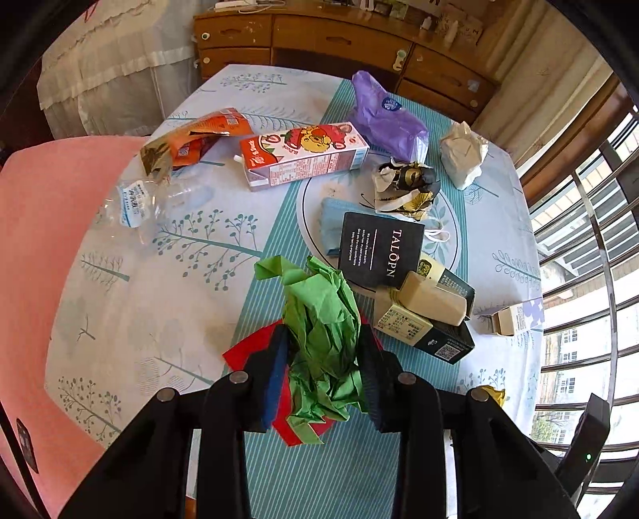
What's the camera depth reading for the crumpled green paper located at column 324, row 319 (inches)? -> 4.0
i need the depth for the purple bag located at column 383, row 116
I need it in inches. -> 9.8
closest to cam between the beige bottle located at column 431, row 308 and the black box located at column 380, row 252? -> beige bottle
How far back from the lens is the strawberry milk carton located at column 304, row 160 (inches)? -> 9.2
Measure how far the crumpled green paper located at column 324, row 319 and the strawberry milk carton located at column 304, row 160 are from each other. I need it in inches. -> 7.4
